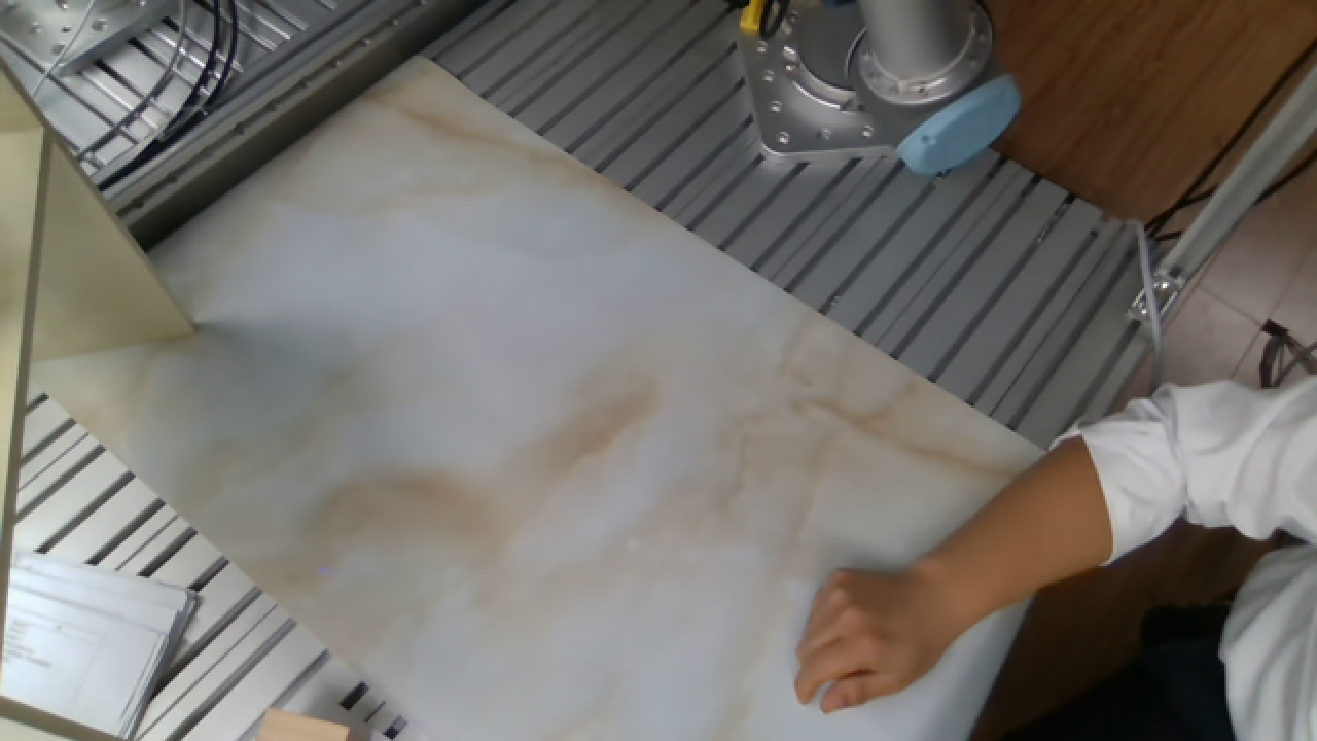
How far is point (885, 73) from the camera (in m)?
0.81
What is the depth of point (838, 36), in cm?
92.7
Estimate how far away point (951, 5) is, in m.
0.73
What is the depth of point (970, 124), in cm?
85.5
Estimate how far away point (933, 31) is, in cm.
75.1
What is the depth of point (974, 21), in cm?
77.8
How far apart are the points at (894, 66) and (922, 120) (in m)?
0.07
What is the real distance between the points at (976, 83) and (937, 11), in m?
0.11
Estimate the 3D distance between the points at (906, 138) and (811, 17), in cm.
18.4
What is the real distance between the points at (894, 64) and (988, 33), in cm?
9.7
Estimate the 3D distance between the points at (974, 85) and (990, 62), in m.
0.03
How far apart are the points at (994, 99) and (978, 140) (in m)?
0.07
